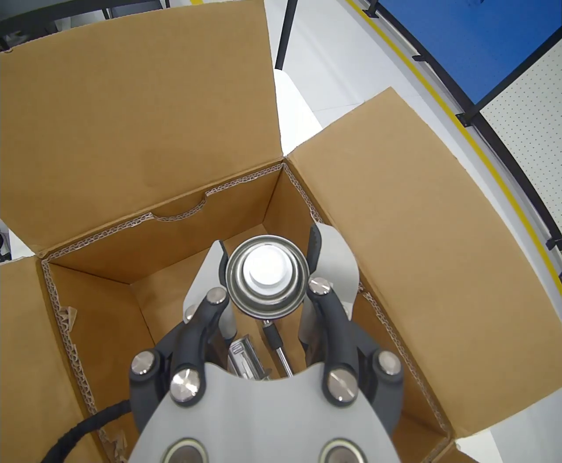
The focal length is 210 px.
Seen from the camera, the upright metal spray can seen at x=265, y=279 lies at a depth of 10.0 centimetres.
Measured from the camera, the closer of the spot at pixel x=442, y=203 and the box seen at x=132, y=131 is the box seen at x=132, y=131.
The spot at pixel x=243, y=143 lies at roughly 18.2 centimetres from the camera.
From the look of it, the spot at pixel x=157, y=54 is 12.8 centimetres from the camera.
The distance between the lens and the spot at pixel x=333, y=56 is 167.1 centimetres.
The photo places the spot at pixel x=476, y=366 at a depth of 15.9 centimetres.
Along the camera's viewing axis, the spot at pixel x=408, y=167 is 19.2 centimetres out.
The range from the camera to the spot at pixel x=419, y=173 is 18.9 centimetres.
